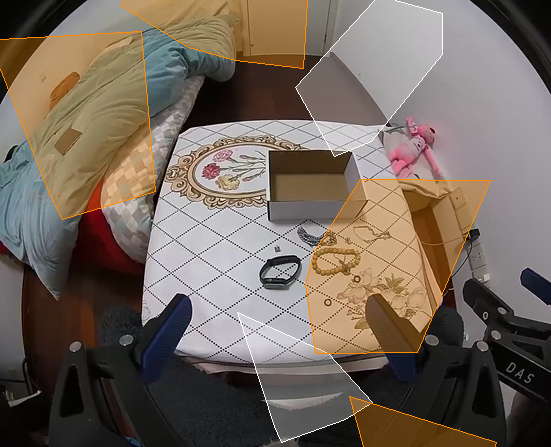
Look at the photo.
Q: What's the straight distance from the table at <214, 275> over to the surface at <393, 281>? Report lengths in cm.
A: Roughly 33.7 centimeters.
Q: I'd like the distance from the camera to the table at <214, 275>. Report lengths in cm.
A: Roughly 35.8 centimeters.
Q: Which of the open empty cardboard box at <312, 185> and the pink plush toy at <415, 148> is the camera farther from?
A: The pink plush toy.
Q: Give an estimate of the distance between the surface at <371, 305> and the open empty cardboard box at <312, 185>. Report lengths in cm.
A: Roughly 35.8 centimeters.
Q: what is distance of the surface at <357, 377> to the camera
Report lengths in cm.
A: Roughly 31.6 centimeters.
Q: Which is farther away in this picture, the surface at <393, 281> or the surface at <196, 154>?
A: The surface at <196, 154>.
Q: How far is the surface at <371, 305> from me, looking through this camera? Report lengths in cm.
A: Roughly 10.1 centimeters.
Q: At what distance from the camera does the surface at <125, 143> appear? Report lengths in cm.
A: Roughly 43.9 centimeters.
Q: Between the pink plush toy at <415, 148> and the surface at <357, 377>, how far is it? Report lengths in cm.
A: Roughly 91.3 centimeters.
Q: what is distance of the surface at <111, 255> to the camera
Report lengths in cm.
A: Roughly 45.9 centimeters.
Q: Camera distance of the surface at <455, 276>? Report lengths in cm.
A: Roughly 67.5 centimeters.
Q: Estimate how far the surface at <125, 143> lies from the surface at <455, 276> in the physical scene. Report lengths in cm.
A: Roughly 131.3 centimeters.
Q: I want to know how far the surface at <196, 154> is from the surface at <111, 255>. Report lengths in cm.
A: Roughly 37.2 centimeters.
